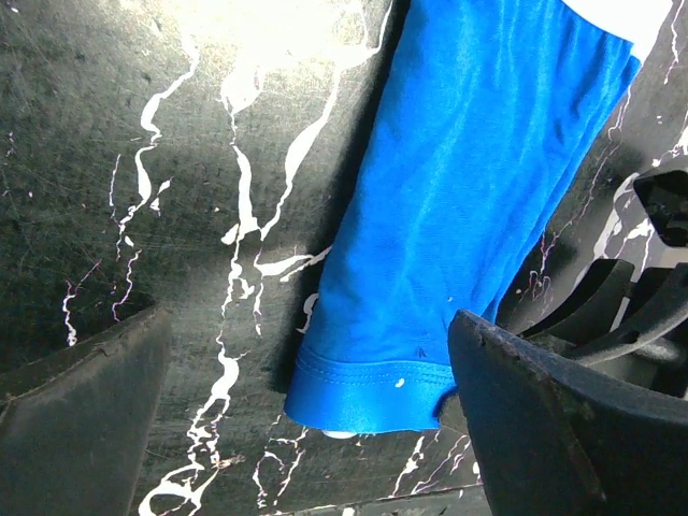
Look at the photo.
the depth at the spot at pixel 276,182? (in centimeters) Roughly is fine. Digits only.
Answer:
15
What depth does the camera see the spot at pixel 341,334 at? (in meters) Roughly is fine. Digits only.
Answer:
0.18
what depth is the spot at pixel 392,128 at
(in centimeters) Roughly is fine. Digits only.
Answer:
16
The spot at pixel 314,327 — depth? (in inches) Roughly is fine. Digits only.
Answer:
7
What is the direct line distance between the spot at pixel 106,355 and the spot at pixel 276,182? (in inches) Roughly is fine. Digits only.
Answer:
3
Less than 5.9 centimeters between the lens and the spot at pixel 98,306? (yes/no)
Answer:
no
